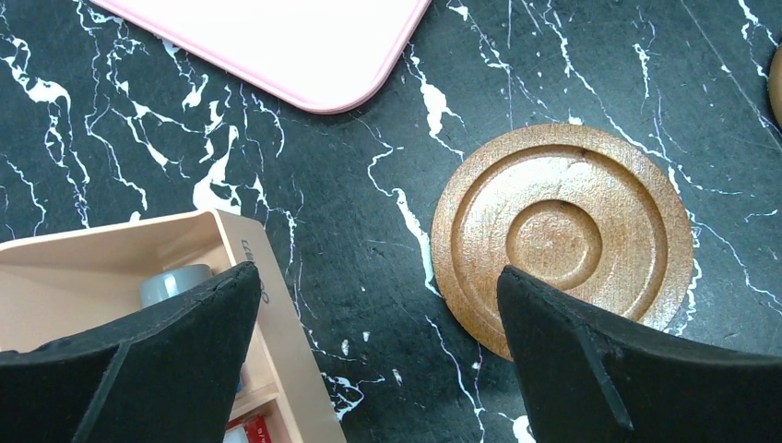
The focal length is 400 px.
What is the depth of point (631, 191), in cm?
17.3
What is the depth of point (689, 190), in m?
0.18
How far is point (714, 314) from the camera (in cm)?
16.9
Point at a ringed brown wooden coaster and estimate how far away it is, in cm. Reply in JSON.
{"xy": [561, 205], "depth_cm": 18.0}
